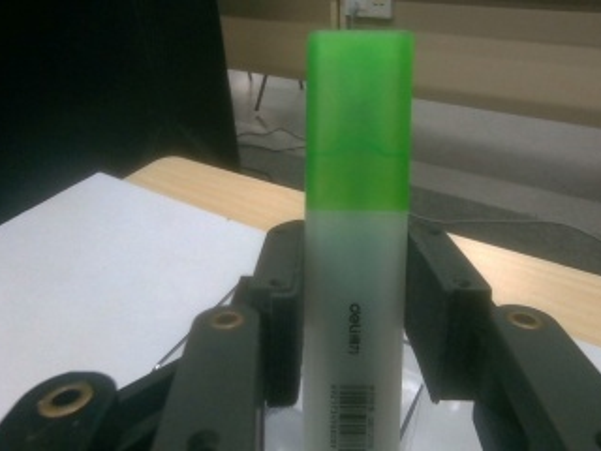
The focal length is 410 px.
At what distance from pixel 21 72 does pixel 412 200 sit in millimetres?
1268

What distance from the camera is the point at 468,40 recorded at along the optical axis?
132.2 cm

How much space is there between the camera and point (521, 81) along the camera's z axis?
129.9 centimetres

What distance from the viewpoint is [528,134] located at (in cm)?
196.2

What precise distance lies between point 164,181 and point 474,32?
4.028 feet

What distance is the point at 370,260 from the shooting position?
77mm

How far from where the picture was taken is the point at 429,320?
7.5 cm

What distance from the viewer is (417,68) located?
146.8 cm

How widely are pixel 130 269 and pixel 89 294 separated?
36 mm

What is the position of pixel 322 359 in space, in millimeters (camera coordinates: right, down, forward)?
(4, 27, 80)

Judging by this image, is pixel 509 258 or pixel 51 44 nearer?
pixel 509 258

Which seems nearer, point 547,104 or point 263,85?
point 547,104

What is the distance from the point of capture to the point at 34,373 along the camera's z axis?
272 mm

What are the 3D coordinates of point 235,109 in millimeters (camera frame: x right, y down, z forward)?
(-369, -662, 2355)

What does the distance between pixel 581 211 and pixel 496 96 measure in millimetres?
546

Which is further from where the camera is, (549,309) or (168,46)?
(168,46)

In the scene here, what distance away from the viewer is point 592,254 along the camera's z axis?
128.5 centimetres

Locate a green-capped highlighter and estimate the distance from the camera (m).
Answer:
(357,198), 0.076 m
